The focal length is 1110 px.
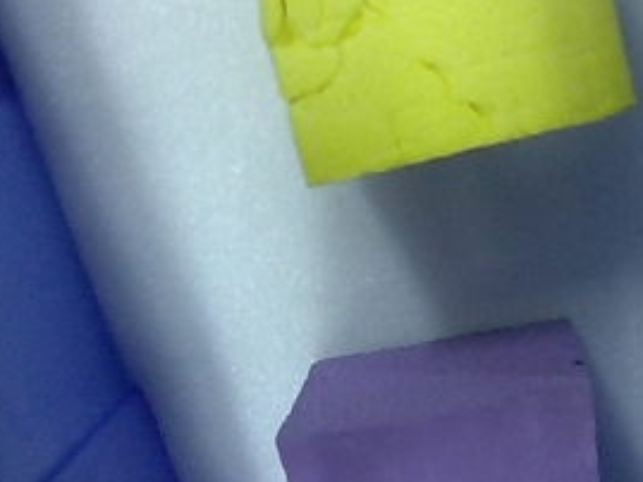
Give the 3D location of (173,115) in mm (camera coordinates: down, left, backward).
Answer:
(-28, 33, -255)

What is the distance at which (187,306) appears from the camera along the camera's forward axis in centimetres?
26.3

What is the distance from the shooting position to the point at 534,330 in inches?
9.73

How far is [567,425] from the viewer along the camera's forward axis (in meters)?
0.203

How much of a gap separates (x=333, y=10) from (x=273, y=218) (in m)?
0.067

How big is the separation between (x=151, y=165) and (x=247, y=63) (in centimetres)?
3.2

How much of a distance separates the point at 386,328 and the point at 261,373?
0.032 meters

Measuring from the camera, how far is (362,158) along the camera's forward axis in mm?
205

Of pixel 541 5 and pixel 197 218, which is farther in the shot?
pixel 197 218

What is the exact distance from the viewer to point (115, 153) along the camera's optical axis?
25.8 cm

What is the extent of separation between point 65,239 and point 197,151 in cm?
3.6

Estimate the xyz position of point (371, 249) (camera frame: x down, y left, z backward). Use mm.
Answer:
(2, -12, -255)

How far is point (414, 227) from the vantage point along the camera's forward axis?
253 mm

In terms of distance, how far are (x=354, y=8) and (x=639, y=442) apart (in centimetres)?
12.5

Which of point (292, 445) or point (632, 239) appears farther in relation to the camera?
point (632, 239)

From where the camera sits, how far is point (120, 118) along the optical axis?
25.7cm

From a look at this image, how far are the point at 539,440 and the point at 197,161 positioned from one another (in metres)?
0.103

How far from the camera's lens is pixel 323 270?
257mm

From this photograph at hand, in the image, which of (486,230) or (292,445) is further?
(486,230)

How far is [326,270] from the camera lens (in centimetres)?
25.7

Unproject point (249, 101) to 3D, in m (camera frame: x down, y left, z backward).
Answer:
(-0.031, 0.016, -0.252)
